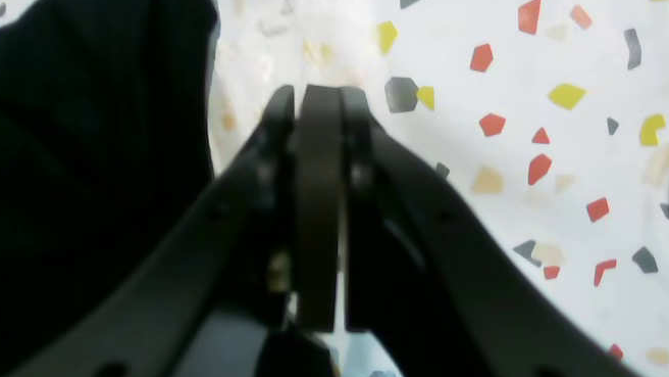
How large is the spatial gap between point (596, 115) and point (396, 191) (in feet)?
0.494

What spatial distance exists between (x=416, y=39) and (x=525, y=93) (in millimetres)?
46

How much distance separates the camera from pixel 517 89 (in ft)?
0.695

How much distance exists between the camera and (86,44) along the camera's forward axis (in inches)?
7.52

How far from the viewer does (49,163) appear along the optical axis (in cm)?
19.2

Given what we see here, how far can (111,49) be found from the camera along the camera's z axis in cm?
19.0

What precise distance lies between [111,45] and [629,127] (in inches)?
7.47

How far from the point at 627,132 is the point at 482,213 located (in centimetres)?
6.2

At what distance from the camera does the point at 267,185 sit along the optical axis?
3.68 inches

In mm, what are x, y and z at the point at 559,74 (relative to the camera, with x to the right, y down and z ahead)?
(85, -43, 211)

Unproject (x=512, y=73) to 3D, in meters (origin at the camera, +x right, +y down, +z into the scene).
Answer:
(0.067, -0.044, 0.212)

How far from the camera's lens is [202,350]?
0.067m

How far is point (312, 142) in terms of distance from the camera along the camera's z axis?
3.91 inches

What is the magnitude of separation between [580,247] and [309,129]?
0.487 feet

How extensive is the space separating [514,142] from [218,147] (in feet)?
0.363

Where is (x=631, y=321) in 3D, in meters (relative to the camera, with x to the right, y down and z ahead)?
(0.110, 0.049, 0.209)

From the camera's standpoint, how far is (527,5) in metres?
0.212

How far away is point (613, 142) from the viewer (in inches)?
8.26
